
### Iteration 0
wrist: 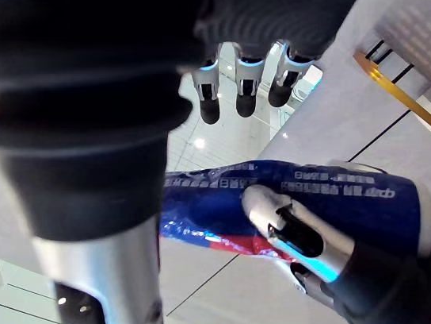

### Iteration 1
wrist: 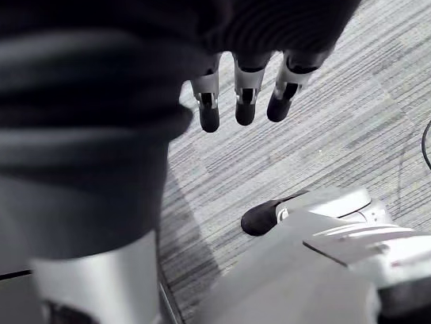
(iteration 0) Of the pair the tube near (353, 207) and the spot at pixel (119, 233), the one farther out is the tube near (353, 207).
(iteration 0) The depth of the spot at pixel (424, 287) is 2.5 inches.
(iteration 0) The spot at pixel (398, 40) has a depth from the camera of 17.4 inches.
